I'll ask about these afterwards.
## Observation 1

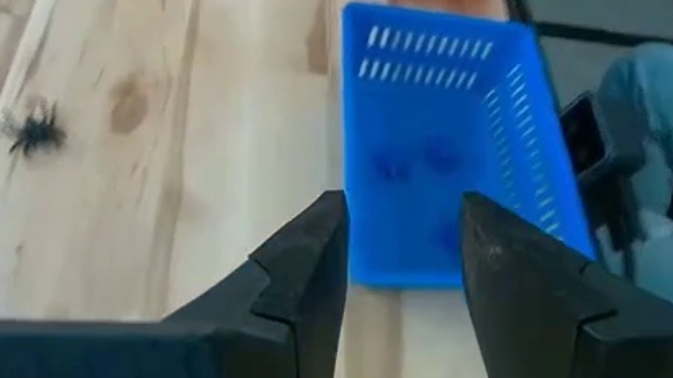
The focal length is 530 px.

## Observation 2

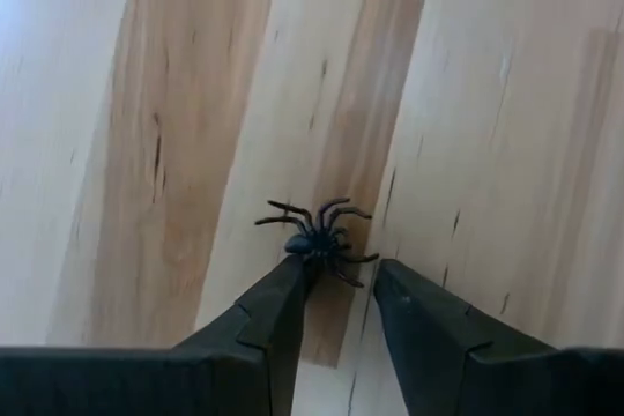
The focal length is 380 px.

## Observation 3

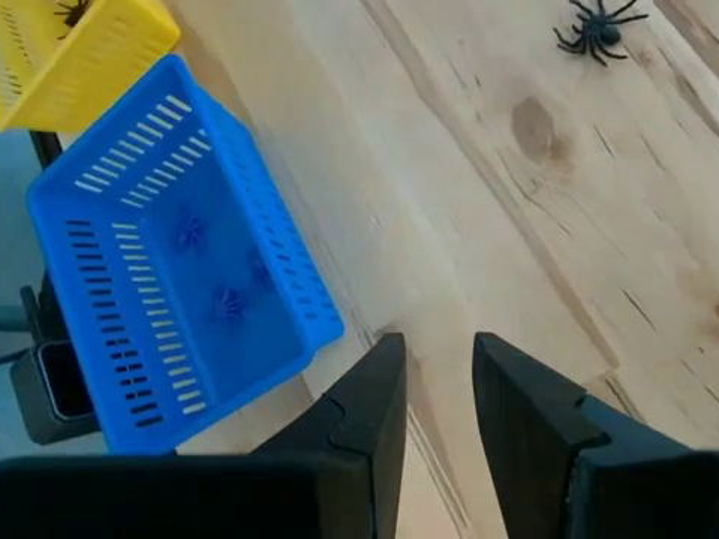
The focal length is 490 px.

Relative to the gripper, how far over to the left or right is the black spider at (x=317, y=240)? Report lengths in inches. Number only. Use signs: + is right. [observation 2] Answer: -0.4
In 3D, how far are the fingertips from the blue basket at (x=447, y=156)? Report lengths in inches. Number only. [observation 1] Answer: 8.5
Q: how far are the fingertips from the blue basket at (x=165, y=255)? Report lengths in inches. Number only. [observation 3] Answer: 8.9
